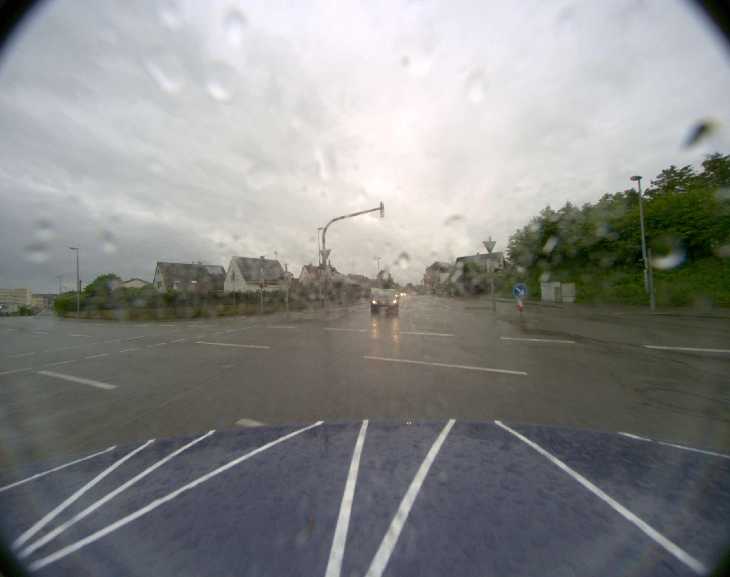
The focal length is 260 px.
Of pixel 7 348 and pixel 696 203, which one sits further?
pixel 696 203

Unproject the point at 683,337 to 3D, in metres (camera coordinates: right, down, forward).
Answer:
(9.45, 1.36, 7.65)

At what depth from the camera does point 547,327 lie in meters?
9.51

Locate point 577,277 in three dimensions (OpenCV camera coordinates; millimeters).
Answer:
(17934, -1174, 21803)

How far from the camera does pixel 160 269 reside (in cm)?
5297

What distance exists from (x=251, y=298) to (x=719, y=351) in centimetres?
2525

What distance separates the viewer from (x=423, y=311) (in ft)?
55.3

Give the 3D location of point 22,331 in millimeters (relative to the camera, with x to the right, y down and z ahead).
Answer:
(-22343, 2570, 16628)

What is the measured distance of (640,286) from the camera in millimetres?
16879

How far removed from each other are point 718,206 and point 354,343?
24.2 metres

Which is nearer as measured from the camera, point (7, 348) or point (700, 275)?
point (7, 348)

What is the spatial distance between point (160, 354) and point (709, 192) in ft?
100

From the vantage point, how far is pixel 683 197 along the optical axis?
16845mm

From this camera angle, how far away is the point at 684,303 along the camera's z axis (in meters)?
14.3

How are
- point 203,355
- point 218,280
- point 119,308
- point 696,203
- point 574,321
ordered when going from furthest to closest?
point 218,280
point 119,308
point 696,203
point 574,321
point 203,355

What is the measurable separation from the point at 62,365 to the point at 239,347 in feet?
13.7

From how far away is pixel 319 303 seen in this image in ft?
86.1

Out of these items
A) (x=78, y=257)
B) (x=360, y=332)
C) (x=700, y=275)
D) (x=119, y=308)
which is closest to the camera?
(x=360, y=332)

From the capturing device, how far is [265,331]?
10824 millimetres

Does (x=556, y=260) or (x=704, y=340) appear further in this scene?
(x=556, y=260)

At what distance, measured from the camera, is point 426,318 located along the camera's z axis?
43.2ft

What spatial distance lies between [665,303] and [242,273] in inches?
1895

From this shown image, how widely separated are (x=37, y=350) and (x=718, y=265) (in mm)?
33585
